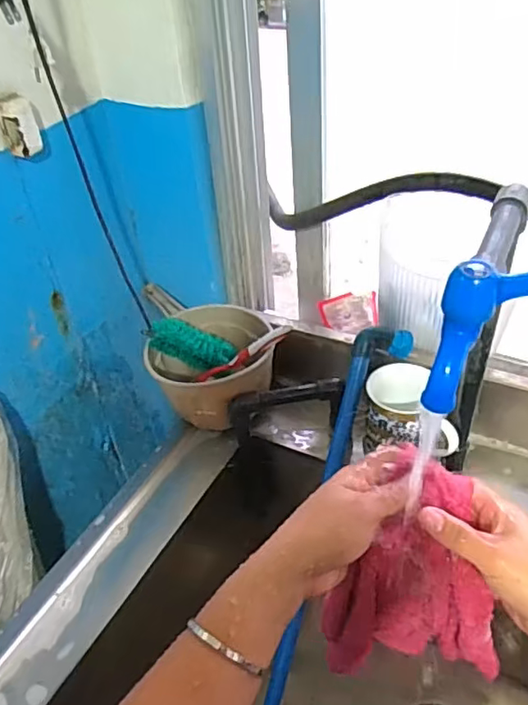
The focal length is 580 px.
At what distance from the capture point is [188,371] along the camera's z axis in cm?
84.6

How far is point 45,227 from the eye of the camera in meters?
0.739

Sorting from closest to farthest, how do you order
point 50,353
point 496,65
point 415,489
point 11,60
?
point 415,489 → point 11,60 → point 496,65 → point 50,353

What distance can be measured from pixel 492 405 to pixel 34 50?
2.202 feet

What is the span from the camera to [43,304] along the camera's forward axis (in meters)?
0.781

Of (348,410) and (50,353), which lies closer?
(348,410)

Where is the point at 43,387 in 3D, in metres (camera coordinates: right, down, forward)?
(-0.313, 0.050, 0.811)

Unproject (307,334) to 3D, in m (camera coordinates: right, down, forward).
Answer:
(0.058, -0.024, 0.775)

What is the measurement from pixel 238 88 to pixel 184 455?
47.8 cm

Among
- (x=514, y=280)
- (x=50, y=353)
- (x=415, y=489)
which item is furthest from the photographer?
(x=50, y=353)

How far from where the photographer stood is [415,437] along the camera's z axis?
2.215ft

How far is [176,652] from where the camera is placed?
33.6 centimetres

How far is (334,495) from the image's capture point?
0.378m

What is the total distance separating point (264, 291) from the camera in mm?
995

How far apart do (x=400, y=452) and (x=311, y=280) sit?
527 millimetres

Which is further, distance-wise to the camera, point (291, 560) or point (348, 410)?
point (348, 410)

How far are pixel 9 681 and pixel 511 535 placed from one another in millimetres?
509

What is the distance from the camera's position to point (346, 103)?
0.754 meters

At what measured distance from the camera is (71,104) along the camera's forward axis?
733 millimetres

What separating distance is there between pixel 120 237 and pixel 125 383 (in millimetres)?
244

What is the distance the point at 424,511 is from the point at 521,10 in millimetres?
597

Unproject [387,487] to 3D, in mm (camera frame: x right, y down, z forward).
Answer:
(85, 94, 397)

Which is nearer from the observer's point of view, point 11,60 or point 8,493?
point 11,60
